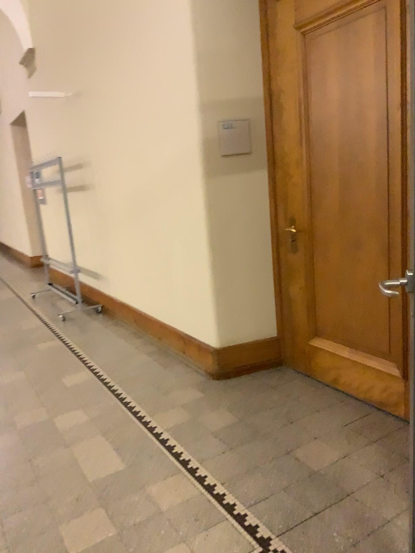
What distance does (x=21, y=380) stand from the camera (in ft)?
11.6

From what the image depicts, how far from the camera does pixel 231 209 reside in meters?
3.10

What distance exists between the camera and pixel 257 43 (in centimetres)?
296

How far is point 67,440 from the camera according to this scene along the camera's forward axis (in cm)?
261

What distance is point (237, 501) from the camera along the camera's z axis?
2.00m

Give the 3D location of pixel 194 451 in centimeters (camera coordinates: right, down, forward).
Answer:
(-6, 94, 239)

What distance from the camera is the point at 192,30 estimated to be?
9.30 ft

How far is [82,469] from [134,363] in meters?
1.39

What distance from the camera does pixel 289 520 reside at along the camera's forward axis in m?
1.86

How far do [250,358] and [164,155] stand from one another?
1.59 metres

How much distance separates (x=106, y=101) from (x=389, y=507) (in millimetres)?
3720

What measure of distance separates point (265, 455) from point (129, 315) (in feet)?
8.29

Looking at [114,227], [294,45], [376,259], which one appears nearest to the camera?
[376,259]

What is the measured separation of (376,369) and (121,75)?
294 cm

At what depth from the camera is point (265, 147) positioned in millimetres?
3107

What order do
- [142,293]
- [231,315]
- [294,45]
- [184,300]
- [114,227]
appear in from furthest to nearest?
[114,227]
[142,293]
[184,300]
[231,315]
[294,45]

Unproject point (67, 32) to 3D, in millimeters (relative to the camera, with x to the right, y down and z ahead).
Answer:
(-1413, -2412, 4660)

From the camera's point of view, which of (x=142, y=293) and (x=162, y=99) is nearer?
(x=162, y=99)

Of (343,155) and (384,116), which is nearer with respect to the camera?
(384,116)

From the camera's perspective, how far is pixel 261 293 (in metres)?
3.25

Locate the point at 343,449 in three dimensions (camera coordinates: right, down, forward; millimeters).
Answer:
(682, 891, 2289)

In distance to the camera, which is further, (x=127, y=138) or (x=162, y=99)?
(x=127, y=138)

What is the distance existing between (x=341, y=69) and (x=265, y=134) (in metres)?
0.74
